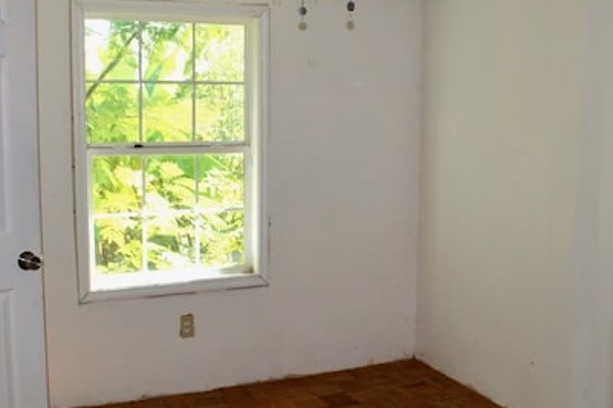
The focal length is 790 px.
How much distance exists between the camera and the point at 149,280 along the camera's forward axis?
383 centimetres

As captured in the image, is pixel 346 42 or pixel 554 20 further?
pixel 346 42

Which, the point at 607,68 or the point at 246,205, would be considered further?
the point at 246,205

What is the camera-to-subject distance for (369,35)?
4090 millimetres

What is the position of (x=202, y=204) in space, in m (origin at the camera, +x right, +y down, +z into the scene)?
(-0.52, 0.00, 3.93)

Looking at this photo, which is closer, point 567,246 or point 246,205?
point 567,246

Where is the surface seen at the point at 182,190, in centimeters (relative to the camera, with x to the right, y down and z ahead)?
(-61, -7, 387)

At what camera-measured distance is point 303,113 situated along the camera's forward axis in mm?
3990

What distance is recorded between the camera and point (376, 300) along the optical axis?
4.30 m

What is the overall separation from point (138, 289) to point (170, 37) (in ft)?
3.98

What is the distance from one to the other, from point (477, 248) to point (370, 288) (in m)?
0.67

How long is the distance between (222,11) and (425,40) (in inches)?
44.4

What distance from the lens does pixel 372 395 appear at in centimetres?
390

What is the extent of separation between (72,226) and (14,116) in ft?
3.46

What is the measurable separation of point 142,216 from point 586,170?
6.63 ft

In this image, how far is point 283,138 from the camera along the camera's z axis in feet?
13.0

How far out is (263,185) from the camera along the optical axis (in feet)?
12.9

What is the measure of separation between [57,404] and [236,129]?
5.10ft

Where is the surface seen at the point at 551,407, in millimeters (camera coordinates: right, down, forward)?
(1066, 886, 3460)

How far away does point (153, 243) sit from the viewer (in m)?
3.86

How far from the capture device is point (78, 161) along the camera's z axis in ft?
11.7
